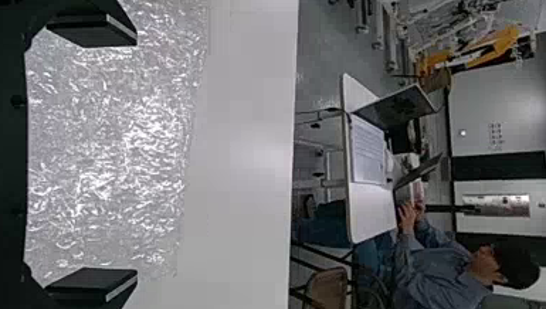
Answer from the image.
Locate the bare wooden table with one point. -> This photo doesn't show any bare wooden table.
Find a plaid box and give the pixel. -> This image doesn't seem to have a plaid box in it.
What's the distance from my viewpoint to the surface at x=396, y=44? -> approximately 446 cm
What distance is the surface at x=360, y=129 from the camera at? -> approximately 112 cm
